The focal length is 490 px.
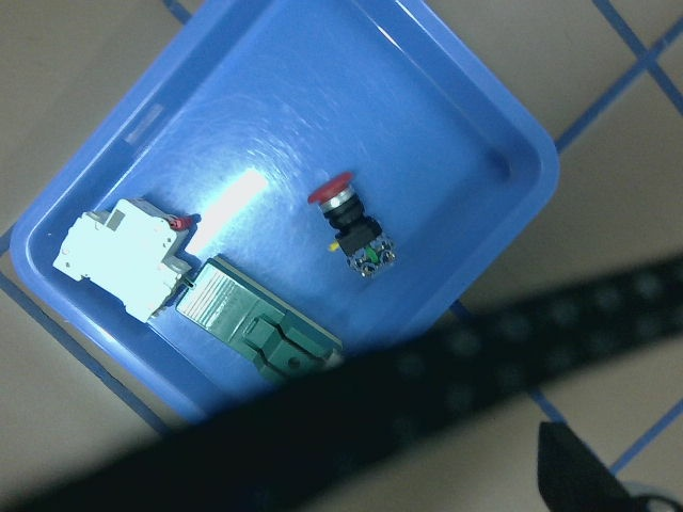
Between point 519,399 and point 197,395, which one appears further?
point 519,399

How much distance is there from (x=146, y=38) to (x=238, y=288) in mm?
191

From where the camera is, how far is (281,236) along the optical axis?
38.3 cm

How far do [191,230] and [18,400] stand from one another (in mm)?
191

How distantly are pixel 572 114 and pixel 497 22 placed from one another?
0.091 m

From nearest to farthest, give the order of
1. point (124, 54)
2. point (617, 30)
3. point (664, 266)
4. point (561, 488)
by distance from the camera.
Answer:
point (561, 488)
point (124, 54)
point (617, 30)
point (664, 266)

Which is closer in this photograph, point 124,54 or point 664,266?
point 124,54

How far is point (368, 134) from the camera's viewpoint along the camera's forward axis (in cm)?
37.7

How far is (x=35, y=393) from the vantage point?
0.385 m

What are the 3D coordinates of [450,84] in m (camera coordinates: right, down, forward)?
(0.078, -0.127, 0.363)

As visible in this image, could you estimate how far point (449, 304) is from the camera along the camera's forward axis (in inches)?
14.57

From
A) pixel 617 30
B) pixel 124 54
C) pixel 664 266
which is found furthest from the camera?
pixel 664 266

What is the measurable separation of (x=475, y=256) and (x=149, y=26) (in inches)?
11.38

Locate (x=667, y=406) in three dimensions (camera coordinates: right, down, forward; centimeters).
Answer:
(28.0, 12.9, 42.7)

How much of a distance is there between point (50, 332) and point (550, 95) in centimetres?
42.5

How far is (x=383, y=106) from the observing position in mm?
375

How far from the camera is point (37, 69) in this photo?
35.2 centimetres

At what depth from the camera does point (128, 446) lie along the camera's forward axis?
39.7cm

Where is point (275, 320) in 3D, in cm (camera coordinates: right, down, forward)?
(-5.0, 4.6, 36.2)

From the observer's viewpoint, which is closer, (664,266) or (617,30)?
(617,30)

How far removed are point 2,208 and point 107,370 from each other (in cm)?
14.3

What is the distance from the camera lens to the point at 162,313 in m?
0.382

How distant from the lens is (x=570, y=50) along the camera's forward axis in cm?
37.8
